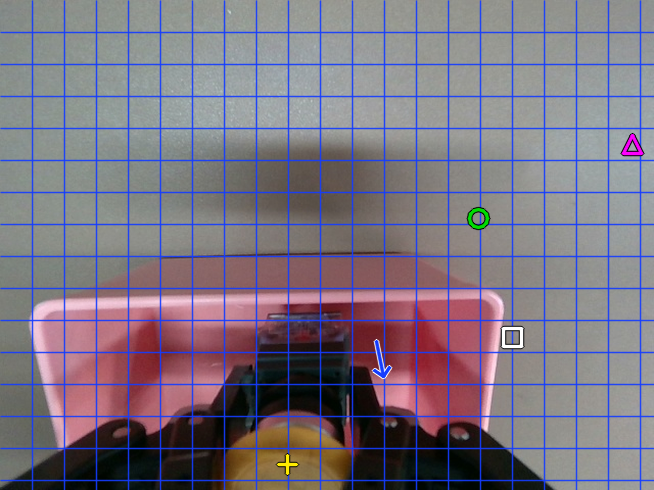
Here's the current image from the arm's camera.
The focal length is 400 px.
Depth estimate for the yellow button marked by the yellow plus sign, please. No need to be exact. approximately 0.10 metres
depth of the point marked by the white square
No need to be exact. approximately 0.22 metres
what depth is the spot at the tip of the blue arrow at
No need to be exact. approximately 0.21 metres
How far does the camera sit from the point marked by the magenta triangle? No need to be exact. approximately 0.19 metres
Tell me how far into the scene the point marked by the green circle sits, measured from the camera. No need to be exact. approximately 0.20 metres
